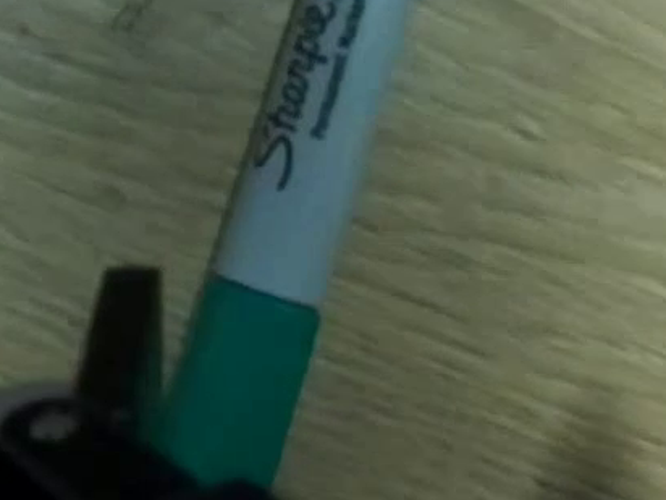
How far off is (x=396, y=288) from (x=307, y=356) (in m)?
0.02

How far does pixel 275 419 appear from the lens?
0.20 m

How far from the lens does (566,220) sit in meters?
0.22

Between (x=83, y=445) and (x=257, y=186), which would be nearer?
(x=83, y=445)

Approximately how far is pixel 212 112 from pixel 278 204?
2.3 cm

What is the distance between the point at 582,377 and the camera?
22.3 centimetres

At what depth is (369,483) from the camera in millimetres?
218

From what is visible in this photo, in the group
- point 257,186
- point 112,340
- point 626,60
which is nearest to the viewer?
point 112,340

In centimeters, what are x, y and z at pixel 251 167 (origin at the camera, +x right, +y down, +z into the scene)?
(-1.4, -1.4, 20.2)

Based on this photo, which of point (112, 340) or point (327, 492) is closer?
point (112, 340)

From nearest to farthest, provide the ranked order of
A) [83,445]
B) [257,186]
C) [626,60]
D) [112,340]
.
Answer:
[83,445], [112,340], [257,186], [626,60]

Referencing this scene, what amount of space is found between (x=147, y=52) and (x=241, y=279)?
0.04 metres

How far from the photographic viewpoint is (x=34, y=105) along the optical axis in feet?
0.67

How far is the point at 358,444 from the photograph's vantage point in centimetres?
21.7

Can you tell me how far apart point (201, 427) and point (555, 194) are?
0.08m

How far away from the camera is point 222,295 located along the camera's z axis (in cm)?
20.0

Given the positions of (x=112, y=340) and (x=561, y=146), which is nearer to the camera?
(x=112, y=340)

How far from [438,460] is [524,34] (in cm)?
7.9

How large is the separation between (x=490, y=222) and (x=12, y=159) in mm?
86

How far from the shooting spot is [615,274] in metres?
0.22

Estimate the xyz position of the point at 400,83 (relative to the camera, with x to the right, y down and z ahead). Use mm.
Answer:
(12, -30, 214)

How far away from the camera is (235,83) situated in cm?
20.9

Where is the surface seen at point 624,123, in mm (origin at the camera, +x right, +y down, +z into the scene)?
(53, -23, 221)
